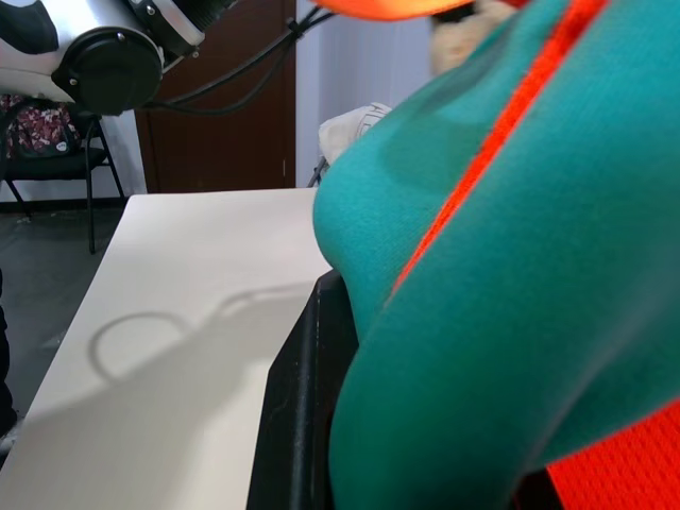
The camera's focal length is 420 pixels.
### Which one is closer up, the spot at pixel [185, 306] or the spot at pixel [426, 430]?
The spot at pixel [426, 430]

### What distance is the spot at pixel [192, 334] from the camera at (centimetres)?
Approximately 36.5 centimeters

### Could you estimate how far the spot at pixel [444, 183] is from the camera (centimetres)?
Approximately 6.7 centimeters

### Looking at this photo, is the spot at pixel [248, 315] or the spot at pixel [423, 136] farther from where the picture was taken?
The spot at pixel [248, 315]

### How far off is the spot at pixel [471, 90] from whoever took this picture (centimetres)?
Approximately 7.5 centimeters

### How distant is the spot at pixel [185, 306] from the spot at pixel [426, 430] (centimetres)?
Approximately 38.6 centimeters

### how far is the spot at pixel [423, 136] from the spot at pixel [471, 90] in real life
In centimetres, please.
Approximately 1.2 centimeters

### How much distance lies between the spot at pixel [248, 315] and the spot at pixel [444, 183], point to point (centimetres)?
Approximately 34.9 centimeters

